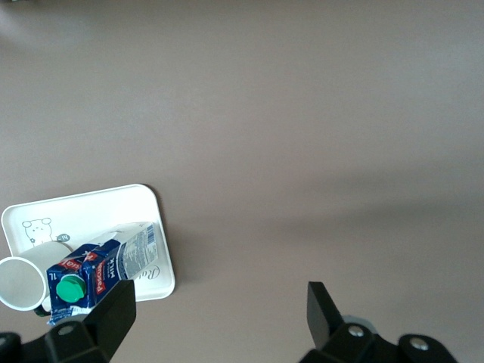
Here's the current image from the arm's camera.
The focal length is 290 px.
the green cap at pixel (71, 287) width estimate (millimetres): 33
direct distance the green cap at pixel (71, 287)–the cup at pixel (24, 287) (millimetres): 268
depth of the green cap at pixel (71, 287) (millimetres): 345
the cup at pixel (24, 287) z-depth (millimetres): 522
